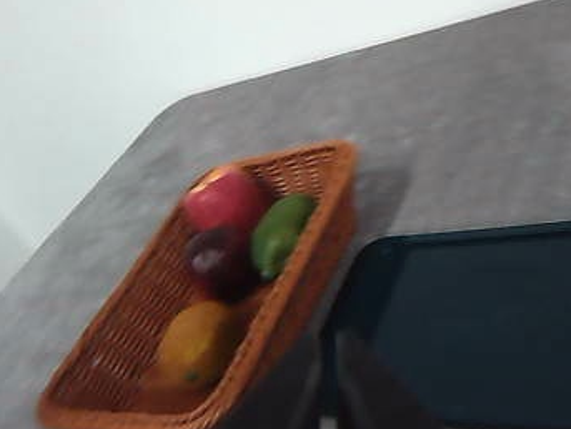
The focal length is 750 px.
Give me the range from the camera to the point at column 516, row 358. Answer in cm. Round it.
45 centimetres
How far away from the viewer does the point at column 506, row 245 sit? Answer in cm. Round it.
53 centimetres
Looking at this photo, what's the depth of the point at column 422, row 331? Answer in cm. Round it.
51 centimetres
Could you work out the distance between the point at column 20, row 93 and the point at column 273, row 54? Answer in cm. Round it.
49 centimetres
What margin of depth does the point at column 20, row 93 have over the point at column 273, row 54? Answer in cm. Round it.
26 centimetres
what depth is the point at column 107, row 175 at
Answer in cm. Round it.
104 centimetres
